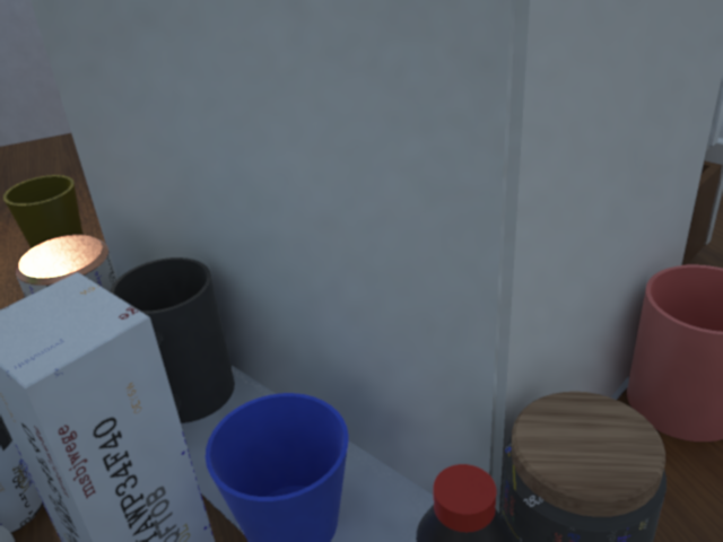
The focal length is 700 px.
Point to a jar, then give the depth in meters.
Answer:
[583,472], 0.349 meters

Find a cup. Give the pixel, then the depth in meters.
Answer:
(280, 464), 0.485 meters

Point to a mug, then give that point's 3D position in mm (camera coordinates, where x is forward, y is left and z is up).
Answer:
[183, 331], at (515, 131, -45)

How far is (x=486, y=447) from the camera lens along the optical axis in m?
0.42

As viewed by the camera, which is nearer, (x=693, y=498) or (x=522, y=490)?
(x=522, y=490)

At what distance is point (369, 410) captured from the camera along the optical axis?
0.49 meters

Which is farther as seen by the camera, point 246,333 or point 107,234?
point 107,234

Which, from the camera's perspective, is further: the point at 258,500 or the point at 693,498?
the point at 693,498

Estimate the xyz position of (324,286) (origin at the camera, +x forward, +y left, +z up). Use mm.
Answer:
(460, 24, -10)

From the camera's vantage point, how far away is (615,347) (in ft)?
1.69

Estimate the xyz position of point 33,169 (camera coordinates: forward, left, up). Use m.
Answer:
(1.019, 0.478, 0.147)

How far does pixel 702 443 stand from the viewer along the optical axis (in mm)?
508

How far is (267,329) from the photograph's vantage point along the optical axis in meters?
0.54

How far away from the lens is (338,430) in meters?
0.45

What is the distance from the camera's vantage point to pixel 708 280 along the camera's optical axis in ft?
1.72

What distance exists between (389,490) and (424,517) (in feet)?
0.44

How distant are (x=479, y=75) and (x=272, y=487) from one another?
12.64 inches

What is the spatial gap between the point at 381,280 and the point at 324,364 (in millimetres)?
115

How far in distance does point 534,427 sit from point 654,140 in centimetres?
19.6

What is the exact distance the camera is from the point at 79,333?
345mm
